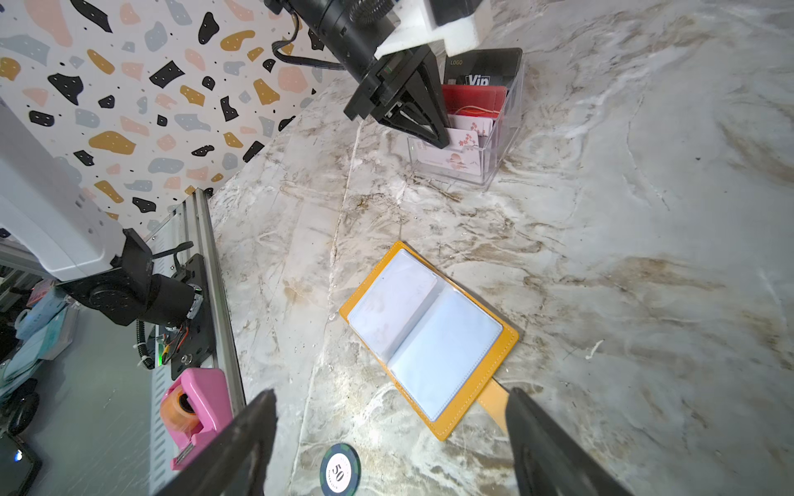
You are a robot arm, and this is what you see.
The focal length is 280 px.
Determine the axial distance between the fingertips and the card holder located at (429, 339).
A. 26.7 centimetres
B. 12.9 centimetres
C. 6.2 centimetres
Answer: B
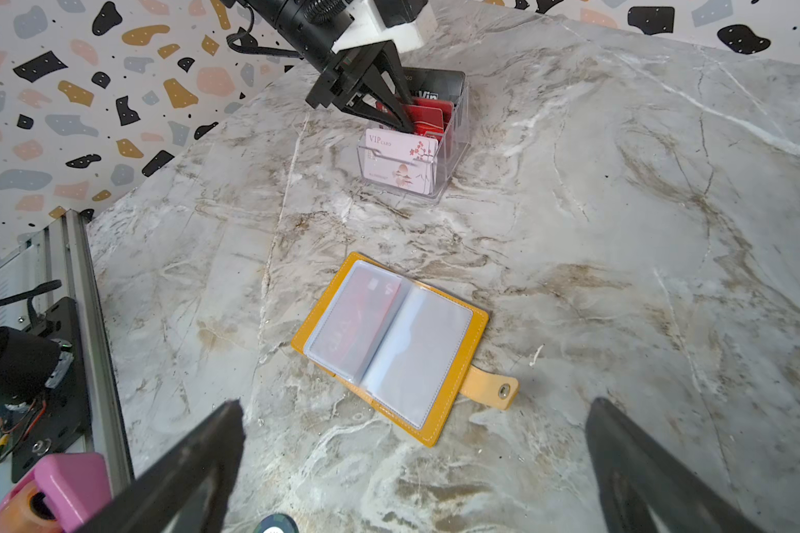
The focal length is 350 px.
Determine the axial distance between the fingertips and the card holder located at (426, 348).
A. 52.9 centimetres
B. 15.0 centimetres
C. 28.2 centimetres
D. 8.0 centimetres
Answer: B
